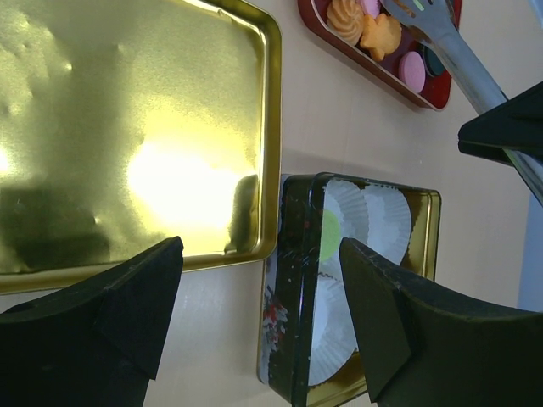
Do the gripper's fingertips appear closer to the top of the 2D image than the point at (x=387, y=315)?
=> yes
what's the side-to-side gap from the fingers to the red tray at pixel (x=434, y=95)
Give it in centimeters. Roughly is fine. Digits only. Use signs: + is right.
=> 20
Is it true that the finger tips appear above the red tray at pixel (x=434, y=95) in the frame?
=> no
